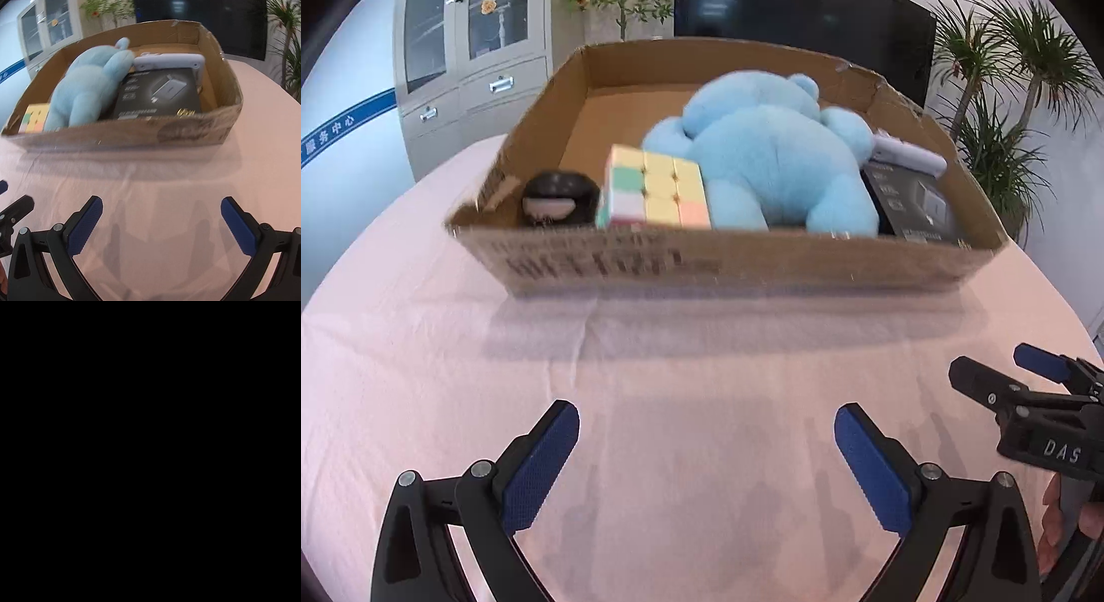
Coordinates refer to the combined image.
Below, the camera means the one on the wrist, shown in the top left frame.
- For this photo, is the flat black product box @ <160, 92> or pixel <197, 203> closer to the camera?
= pixel <197, 203>
- Give the depth of pixel <198, 42> relative to the camera. I need it in inches.
= 11.7
- Tell me how far into the scene the pale lilac case @ <168, 62> sits, measured from the camera. I need it in inches.
= 7.1
- How far away from the viewer does pixel <79, 46> sit? I need it in inches.
= 12.9
- Between pixel <198, 42> and pixel <128, 265>, how far is it? I need it in inches.
= 18.9
- In terms of distance from the camera, does pixel <276, 155> exceed pixel <128, 265>? Yes or no?
= yes
